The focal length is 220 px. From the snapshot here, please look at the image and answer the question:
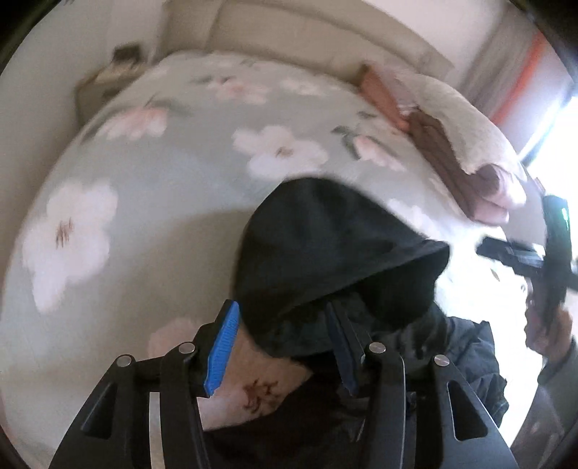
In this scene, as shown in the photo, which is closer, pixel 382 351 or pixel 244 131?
pixel 382 351

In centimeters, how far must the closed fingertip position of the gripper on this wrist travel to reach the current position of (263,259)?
7.3

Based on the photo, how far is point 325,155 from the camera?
0.424 meters

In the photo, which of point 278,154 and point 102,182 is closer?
point 102,182

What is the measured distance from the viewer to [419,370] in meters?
0.063

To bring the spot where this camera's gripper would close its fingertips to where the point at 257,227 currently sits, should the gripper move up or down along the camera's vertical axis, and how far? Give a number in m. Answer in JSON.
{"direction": "up", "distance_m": 0.052}

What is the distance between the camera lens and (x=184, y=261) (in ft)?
0.723

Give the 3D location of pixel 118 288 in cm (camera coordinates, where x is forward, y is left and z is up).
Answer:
(17.8, 17.0, -4.4)

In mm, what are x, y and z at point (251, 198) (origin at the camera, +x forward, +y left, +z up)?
(297, 45, 63)

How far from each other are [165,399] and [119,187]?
0.297 m

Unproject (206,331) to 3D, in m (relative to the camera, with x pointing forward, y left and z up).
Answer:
(0.085, 0.033, -0.037)

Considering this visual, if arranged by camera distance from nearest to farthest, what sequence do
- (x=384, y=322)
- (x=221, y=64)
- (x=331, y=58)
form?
1. (x=384, y=322)
2. (x=221, y=64)
3. (x=331, y=58)

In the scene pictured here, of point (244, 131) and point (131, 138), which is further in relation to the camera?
point (244, 131)

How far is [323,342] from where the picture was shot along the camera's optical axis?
0.175 metres

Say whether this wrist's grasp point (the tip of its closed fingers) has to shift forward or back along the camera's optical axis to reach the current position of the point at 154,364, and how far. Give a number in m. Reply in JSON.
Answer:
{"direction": "back", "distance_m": 0.065}

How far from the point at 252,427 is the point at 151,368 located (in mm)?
141

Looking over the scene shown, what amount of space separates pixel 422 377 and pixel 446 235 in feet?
1.681

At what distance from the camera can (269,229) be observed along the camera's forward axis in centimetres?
20.8

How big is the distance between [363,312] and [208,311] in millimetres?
152

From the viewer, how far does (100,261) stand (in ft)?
0.600

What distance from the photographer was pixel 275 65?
2.711 ft

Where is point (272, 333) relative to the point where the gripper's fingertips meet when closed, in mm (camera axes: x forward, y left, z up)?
(46, 11, -39)

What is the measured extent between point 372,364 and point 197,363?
6.3cm

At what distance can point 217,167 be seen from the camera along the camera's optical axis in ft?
1.016

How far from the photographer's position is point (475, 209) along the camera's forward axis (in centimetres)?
54.6

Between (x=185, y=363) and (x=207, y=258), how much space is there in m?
0.176

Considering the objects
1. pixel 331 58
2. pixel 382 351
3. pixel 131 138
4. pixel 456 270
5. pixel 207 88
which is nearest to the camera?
pixel 382 351
